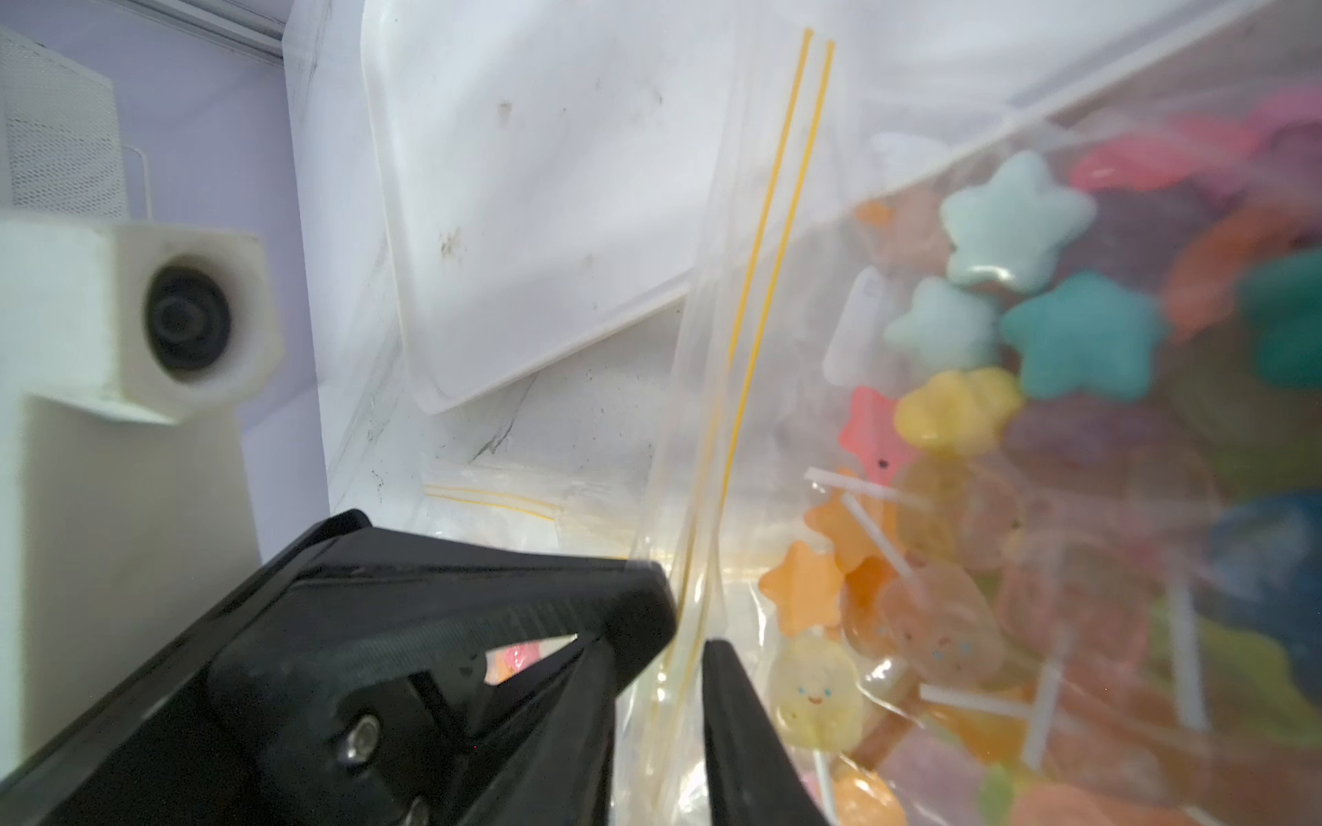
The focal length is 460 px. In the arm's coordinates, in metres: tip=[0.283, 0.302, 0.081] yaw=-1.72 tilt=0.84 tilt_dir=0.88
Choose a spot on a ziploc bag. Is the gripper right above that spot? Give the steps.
Ziploc bag: pixel (938, 383)
Spot straight below the gripper: (775, 591)
Gap right in the image ≈ 0.037 m
Gap up in the image ≈ 0.055 m
Image right, in the arm's axes = (cos(yaw), sin(yaw)) = (cos(-1.72), sin(-1.72)) = (-0.149, -0.989)
Image up, in the arm's axes = (-sin(yaw), cos(yaw)) = (0.989, -0.149)
Move = gap right × image right + gap up × image up = 0.037 × (-0.149, -0.989) + 0.055 × (0.989, -0.149) = (0.049, -0.045) m
New position = tip + move = (0.283, 0.302) + (0.049, -0.045) = (0.332, 0.257) m
Length of the move = √(0.049² + (-0.045)²) = 0.067 m
Lined up (within 0.02 m)? 0.067 ≥ 0.02, so no
